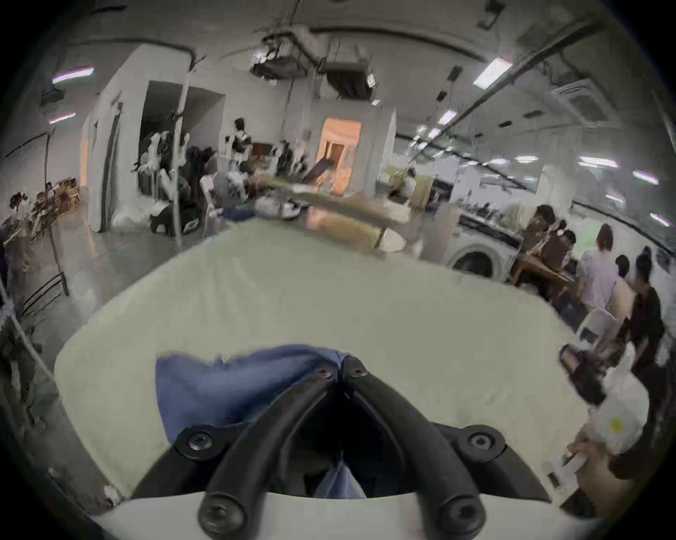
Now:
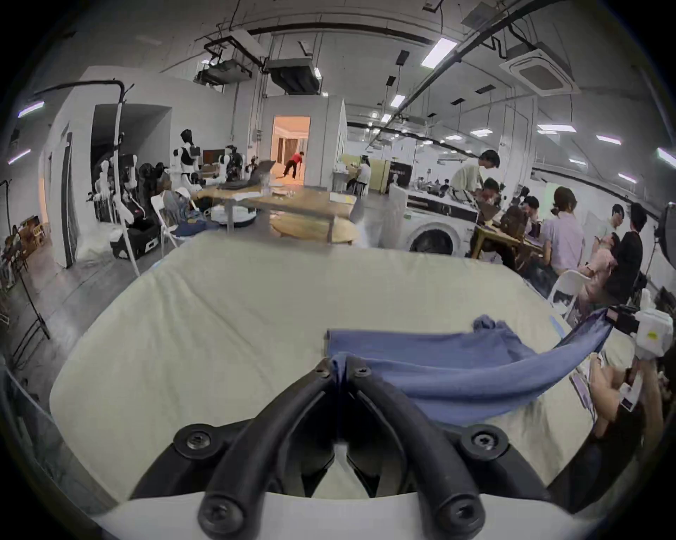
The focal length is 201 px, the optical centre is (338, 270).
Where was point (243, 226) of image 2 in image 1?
[287, 221]
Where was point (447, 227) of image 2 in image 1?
[491, 251]
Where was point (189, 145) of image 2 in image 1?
[242, 133]
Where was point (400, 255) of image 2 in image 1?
[448, 271]
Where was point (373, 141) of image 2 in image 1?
[417, 156]
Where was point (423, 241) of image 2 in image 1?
[465, 263]
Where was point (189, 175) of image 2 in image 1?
[238, 163]
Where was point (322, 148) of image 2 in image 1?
[369, 156]
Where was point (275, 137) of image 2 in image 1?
[323, 139]
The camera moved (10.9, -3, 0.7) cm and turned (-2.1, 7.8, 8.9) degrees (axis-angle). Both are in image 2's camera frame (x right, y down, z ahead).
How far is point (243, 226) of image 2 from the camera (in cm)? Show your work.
In image 1: (287, 221)
Lens distortion: too large to triangulate
Depth ≈ 256.9 cm
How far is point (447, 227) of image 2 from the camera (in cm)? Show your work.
In image 1: (491, 251)
Lens distortion: too large to triangulate
Depth ≈ 125.9 cm
